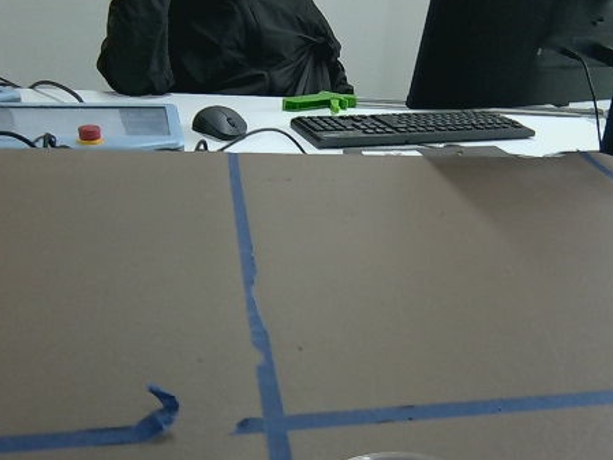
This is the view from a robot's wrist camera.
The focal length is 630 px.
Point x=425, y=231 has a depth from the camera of 0.508 m.
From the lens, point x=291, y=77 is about 1.439 m away.
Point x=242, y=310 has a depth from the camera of 0.382 m.
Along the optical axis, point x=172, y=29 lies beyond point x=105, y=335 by 1.032 m.
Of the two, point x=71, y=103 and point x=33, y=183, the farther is point x=71, y=103.
